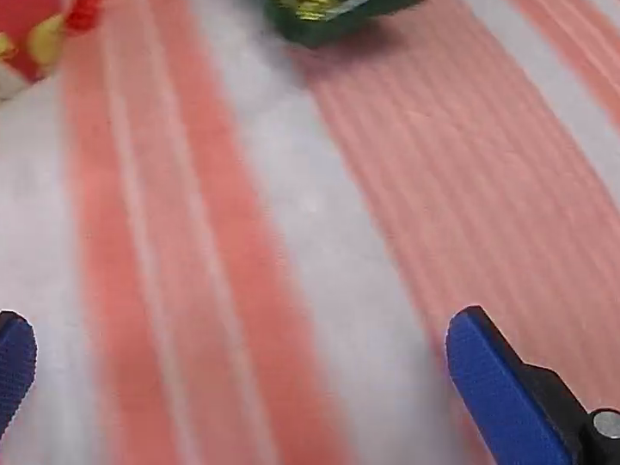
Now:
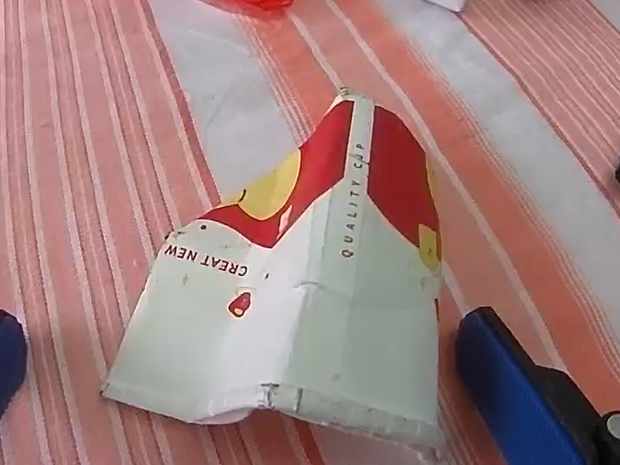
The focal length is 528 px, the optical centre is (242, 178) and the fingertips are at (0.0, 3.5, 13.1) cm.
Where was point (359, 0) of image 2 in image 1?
[174, 2]
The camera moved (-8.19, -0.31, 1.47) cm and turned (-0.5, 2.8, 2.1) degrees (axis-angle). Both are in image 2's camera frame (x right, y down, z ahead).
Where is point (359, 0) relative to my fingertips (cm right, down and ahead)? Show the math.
In image 1: (174, 2)
Lens distortion: small
Without the rotation = (174, 2) rotated by (0.5, -2.8, -2.1) degrees = (141, -1)
Parallax in x = 141 - 359 = -218 px
Pixels from centre = 141 - 242 = -101 px
Depth = (focal length * move right - pixels from centre * move ahead) / parallax = (528 * (-8.19) - (-101) * 1.47) / (-218) = (-4324.32 - (-148.47)) / (-218) = -4175.85 / (-218) = 19.2 cm
Right of the camera ≈ 4.5 cm
Down from the camera ≈ -6.8 cm
From the fingertips = (right, down, depth) - fingertips = (4.5, -6.8, 19.2) - (0.0, 3.5, 13.1) = (4.5, -10.3, 6.1) cm
Would the fingertips close on that exact spot? no
